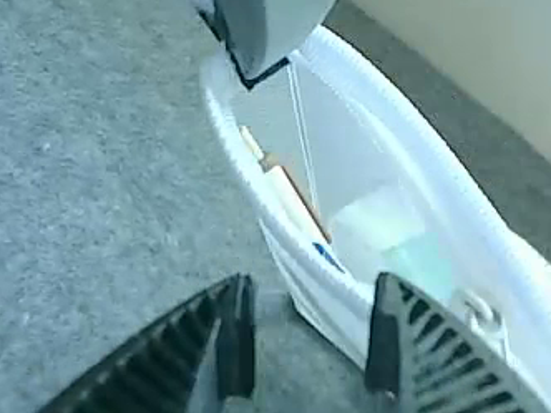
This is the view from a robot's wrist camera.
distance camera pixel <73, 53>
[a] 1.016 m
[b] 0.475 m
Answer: b
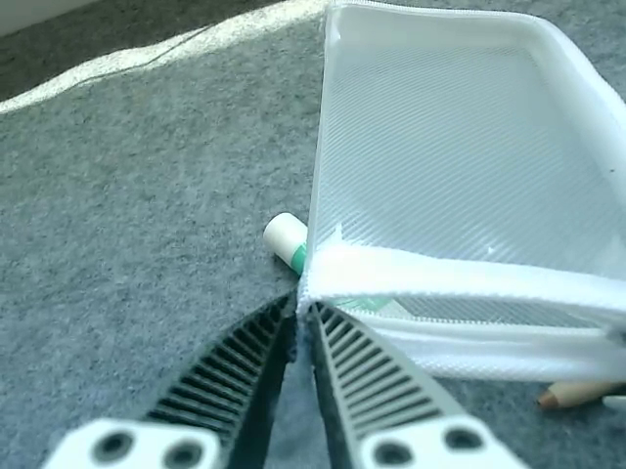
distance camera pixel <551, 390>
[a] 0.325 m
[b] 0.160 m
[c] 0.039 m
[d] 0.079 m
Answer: b
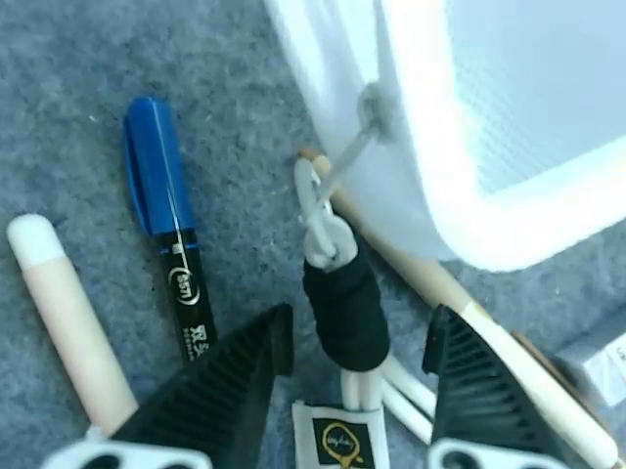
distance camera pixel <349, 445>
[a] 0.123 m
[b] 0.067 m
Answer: a
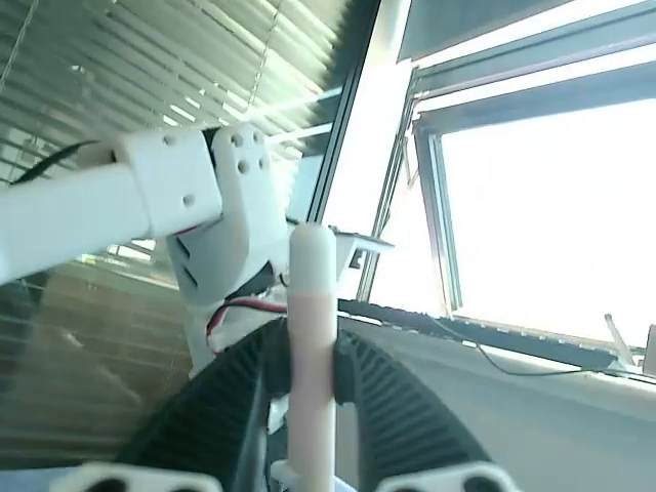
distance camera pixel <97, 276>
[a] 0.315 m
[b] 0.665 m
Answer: b
